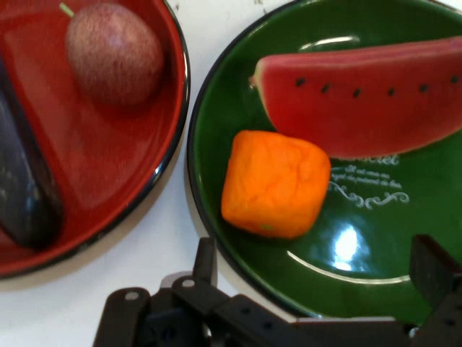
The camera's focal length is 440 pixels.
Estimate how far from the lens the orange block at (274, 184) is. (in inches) 9.2
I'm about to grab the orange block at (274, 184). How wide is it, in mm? 57
